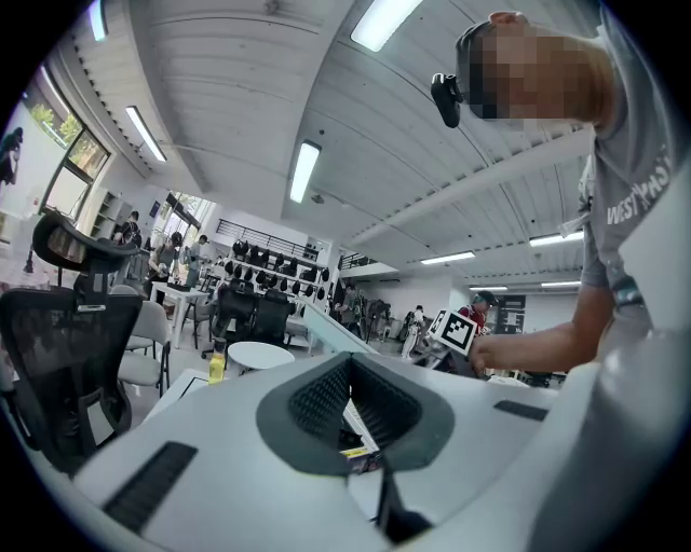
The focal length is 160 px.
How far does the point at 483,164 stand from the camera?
1.296m

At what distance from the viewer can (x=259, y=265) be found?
284.8 centimetres

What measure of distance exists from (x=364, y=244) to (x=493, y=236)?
115.53 inches

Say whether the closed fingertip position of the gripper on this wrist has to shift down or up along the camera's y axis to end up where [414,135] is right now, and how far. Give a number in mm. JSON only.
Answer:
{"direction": "up", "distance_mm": 1461}

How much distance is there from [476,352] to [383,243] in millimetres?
3898

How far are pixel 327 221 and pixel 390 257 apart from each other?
2.081 m

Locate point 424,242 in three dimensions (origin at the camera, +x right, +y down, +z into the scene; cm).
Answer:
(172.9, -70.5, 341.8)

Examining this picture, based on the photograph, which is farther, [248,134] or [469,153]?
[248,134]

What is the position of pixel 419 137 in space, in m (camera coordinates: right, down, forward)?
(0.733, -1.392, 1.296)

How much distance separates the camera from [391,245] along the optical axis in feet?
13.069

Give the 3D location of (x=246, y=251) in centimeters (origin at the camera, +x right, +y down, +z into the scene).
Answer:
(-187.1, -40.4, 273.8)

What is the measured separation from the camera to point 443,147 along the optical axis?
1.311 metres

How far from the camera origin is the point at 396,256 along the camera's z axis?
4557mm

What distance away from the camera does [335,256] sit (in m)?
3.971

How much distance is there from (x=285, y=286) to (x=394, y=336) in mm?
4037

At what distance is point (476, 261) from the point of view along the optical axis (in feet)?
11.507

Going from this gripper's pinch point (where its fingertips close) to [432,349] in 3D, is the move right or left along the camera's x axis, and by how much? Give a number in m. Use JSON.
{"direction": "right", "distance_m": 0.160}

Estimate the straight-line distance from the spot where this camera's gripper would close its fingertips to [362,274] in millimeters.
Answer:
5298

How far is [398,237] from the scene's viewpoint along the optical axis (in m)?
3.513

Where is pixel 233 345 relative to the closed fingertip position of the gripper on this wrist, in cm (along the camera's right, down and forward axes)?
(-86.7, 49.3, 91.8)

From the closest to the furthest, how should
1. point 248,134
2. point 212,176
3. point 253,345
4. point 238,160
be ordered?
point 253,345
point 248,134
point 238,160
point 212,176

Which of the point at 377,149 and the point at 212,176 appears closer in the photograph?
the point at 377,149

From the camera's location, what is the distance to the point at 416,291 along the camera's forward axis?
198.96 inches

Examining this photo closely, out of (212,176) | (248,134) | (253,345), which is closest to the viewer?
(253,345)

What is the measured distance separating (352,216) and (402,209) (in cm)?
101.3

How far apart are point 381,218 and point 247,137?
2.552 meters

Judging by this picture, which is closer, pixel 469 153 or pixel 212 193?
pixel 469 153
